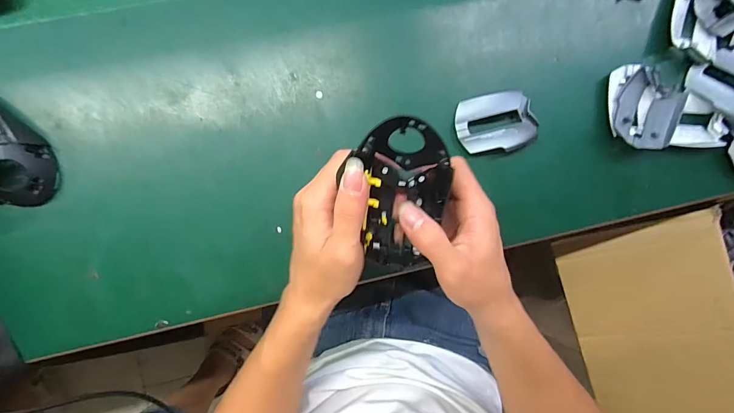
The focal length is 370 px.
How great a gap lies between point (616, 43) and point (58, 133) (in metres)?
0.552

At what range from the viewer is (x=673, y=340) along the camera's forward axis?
467mm

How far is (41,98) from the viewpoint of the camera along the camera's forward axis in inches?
13.20

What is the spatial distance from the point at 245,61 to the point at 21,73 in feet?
0.648

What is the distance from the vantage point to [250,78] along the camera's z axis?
35.5 cm

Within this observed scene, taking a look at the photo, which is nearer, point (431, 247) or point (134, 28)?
point (431, 247)

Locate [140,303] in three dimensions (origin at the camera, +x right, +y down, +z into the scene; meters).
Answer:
(-0.212, 0.091, 0.351)

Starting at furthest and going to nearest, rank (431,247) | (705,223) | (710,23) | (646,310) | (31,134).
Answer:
(646,310), (705,223), (710,23), (31,134), (431,247)

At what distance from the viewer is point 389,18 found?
358 millimetres

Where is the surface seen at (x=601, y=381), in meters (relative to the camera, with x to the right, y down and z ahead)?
(0.311, 0.232, 0.495)

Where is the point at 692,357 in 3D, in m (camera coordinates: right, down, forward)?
(0.398, 0.184, 0.457)

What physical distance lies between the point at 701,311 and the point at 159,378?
1200 mm

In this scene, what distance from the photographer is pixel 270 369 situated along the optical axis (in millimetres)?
302

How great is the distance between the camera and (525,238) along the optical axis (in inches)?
15.46

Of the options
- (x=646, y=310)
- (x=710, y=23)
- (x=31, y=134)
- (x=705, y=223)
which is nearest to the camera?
(x=31, y=134)

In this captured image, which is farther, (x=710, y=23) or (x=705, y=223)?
(x=705, y=223)

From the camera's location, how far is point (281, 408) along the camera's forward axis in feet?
1.074

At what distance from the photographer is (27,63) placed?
1.108 ft

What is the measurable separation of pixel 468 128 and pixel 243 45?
23.0 centimetres

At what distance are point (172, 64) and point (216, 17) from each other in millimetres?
61

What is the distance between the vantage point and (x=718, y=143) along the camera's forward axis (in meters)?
0.379

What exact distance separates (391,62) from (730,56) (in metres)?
0.352

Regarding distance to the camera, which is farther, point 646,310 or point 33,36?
point 646,310
